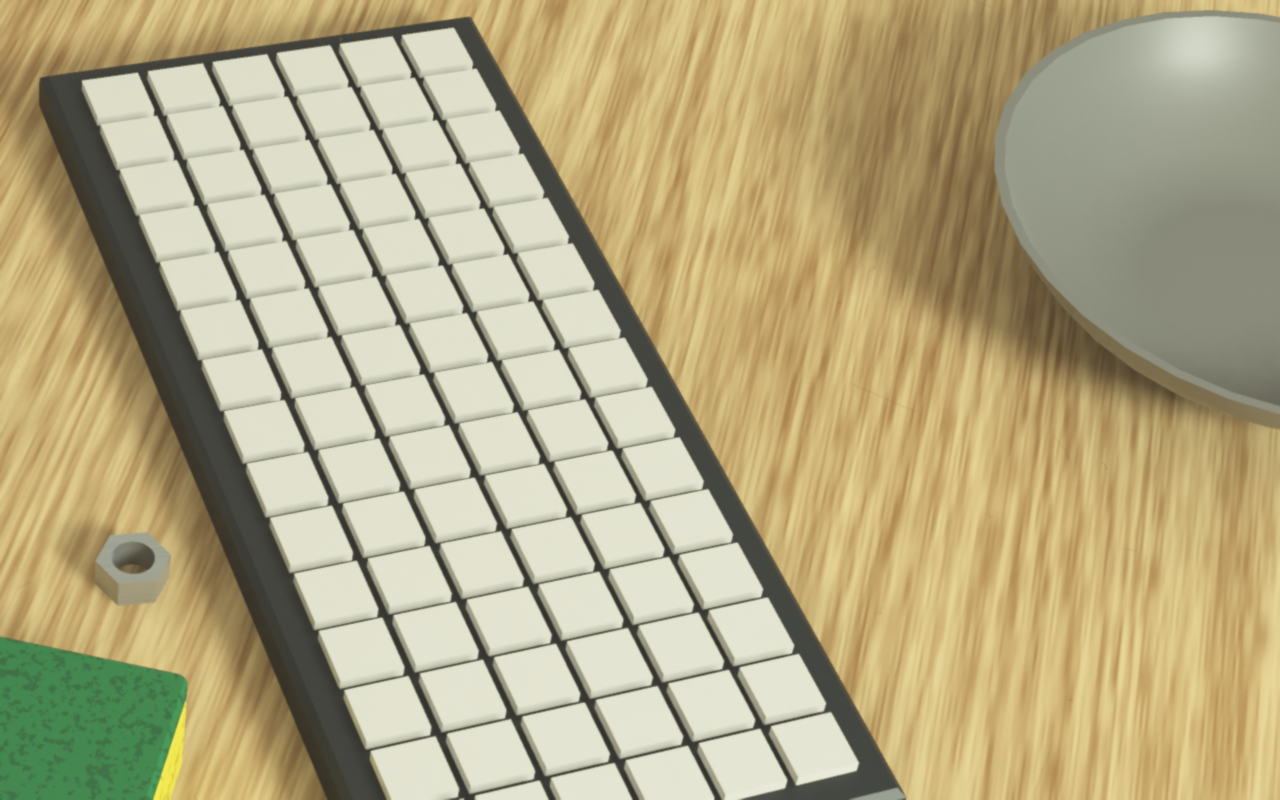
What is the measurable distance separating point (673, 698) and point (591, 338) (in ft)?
0.41

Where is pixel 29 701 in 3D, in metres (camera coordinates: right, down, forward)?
(-0.138, 0.068, 0.737)

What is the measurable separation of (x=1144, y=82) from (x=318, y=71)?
0.24 meters

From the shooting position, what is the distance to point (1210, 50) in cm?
97.7

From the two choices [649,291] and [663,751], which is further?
[649,291]

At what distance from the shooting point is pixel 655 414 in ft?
2.79

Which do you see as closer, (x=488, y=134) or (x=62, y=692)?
(x=62, y=692)

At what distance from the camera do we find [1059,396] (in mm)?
903

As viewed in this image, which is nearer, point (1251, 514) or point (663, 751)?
point (663, 751)

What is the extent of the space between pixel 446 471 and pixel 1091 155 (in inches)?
9.52

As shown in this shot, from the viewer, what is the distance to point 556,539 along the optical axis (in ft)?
2.67

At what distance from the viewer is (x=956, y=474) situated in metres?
0.88

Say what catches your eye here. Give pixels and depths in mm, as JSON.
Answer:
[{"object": "nut", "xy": [132, 554], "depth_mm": 808}]

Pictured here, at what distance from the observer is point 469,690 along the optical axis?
2.545 ft

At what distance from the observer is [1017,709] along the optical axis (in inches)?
32.25

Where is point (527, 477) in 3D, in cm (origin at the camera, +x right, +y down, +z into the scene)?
(-2.9, 2.0, 82.8)

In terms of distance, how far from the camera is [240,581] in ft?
2.64

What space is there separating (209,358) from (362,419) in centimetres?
4.5
